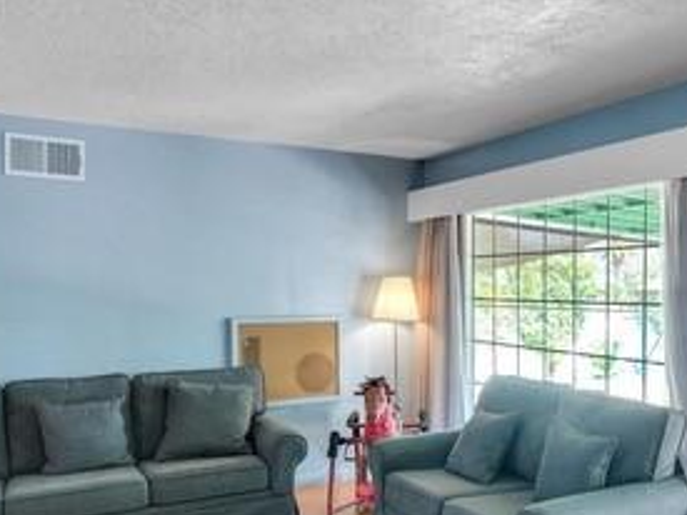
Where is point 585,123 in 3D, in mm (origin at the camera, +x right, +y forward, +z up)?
(1391, 4016, 776)

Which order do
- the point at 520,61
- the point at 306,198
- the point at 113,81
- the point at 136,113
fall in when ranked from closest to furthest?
the point at 520,61, the point at 113,81, the point at 136,113, the point at 306,198

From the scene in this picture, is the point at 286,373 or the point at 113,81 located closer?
the point at 113,81

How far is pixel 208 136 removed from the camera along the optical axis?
5.18 meters

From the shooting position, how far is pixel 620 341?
13.0 feet

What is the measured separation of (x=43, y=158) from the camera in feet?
16.0

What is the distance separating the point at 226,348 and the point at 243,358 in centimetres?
13

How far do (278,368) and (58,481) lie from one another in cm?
159

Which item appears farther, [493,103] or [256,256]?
[256,256]

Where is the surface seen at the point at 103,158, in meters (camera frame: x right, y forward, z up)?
(-1.39, 4.99, 0.58)

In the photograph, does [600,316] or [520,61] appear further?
[600,316]

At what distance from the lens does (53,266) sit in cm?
488

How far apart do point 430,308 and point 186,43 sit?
115 inches

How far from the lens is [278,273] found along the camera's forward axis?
5.38 metres

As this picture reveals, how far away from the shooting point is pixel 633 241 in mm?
3882

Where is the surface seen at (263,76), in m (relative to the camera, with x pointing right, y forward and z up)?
(-0.33, 3.66, 0.84)

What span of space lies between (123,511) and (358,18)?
2.81 metres

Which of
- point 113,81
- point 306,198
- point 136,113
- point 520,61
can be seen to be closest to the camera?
point 520,61

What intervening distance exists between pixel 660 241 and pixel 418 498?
181 cm

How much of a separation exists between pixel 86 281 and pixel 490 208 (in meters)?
2.53

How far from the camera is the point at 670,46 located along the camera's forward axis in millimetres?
2804

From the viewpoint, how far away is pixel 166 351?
510 centimetres

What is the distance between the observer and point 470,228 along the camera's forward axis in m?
5.34
